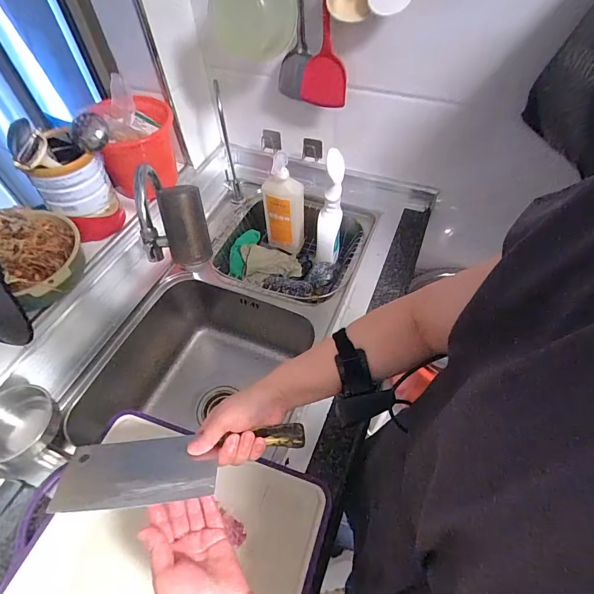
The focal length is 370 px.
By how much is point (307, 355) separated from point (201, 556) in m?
0.229

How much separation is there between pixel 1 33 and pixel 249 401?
41.75 inches

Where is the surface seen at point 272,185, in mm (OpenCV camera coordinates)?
(-49, -224, 733)

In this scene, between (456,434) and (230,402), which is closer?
(456,434)

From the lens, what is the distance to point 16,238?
0.581 meters

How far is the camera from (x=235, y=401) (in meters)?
0.429

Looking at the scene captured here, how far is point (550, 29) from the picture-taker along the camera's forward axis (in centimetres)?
42.5

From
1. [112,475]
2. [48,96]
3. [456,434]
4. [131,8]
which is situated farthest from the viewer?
[48,96]

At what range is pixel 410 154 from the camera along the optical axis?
2.244 ft

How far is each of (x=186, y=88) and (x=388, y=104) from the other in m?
0.388

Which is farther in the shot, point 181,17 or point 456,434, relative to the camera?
point 181,17

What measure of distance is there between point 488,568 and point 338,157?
598mm

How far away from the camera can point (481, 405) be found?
0.250 m

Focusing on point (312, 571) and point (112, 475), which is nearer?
point (112, 475)

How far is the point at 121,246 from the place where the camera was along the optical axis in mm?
736

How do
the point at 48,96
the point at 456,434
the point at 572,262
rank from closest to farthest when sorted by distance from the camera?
1. the point at 572,262
2. the point at 456,434
3. the point at 48,96

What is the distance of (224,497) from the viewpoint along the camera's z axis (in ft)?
1.655

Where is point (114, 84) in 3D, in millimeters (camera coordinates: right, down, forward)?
(-320, -373, 645)

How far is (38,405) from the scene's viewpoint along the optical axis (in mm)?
590

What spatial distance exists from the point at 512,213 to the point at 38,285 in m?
0.831

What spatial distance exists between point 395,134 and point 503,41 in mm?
229

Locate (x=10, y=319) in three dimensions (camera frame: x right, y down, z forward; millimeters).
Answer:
(-397, 31, 511)

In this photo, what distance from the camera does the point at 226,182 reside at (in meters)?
0.859
